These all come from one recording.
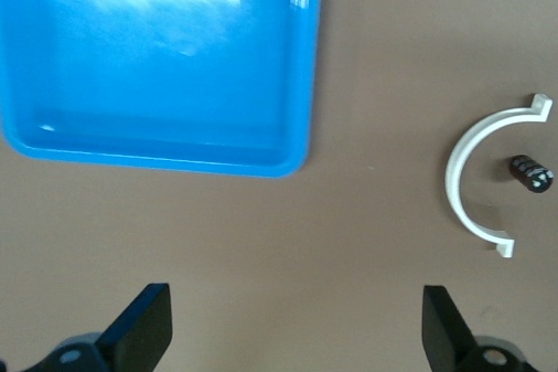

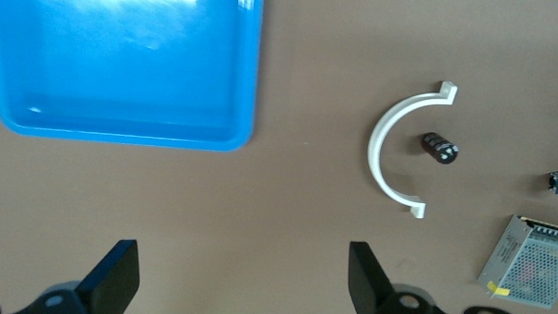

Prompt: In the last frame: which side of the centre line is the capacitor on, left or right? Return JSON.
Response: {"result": "right"}

